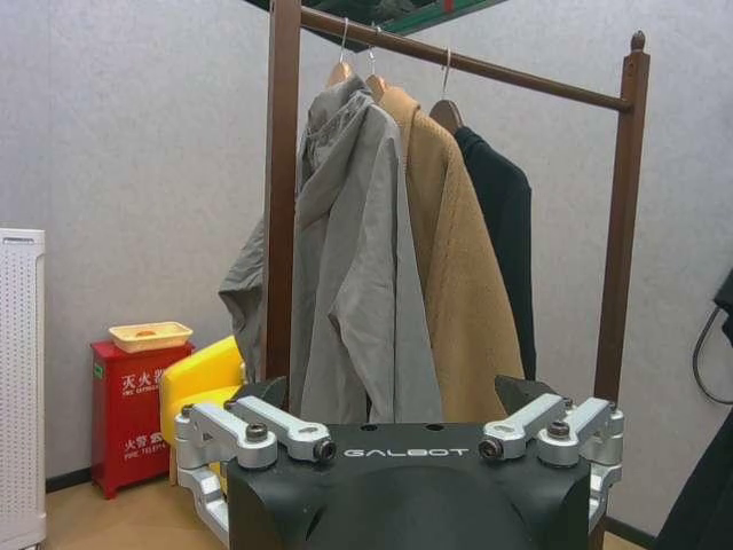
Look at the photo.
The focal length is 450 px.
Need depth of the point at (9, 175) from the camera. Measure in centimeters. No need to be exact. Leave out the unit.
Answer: 159
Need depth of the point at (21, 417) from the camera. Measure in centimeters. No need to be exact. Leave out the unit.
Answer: 134
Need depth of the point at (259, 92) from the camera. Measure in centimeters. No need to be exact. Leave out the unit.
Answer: 225
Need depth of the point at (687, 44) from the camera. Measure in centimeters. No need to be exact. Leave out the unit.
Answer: 155
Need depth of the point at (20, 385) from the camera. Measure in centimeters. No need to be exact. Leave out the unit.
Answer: 132
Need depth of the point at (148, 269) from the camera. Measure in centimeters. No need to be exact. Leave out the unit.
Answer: 196
